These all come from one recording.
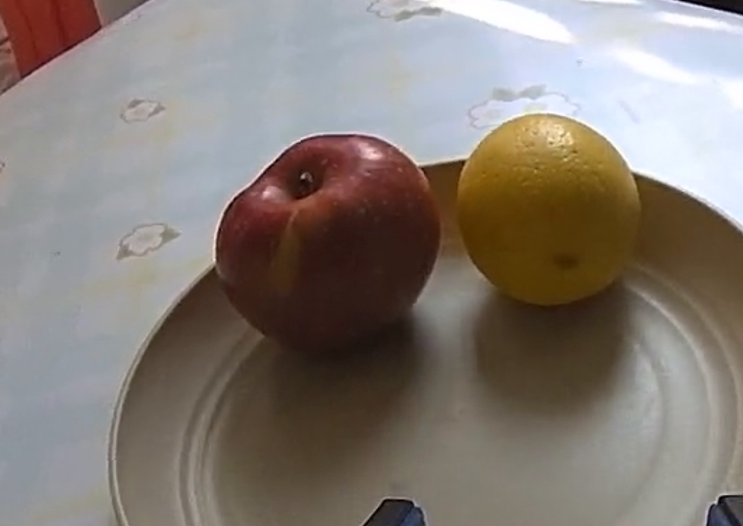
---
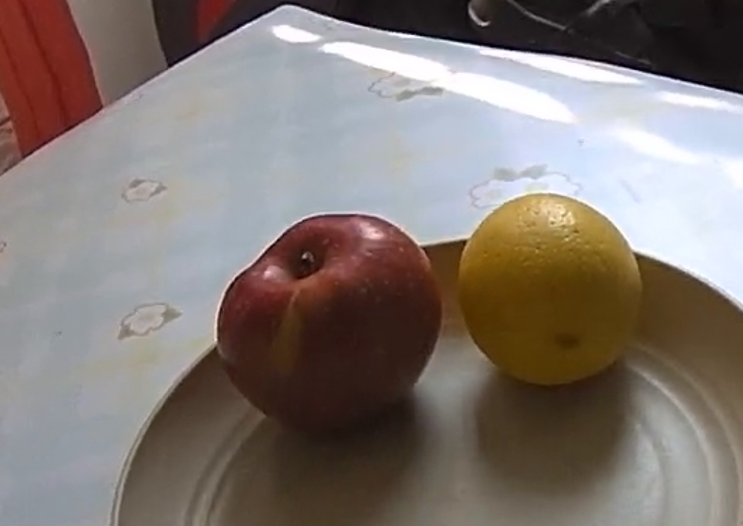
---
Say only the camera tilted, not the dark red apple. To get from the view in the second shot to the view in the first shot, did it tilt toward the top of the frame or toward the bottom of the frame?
toward the bottom of the frame
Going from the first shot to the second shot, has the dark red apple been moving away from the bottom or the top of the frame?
the top
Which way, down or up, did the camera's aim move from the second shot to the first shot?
down
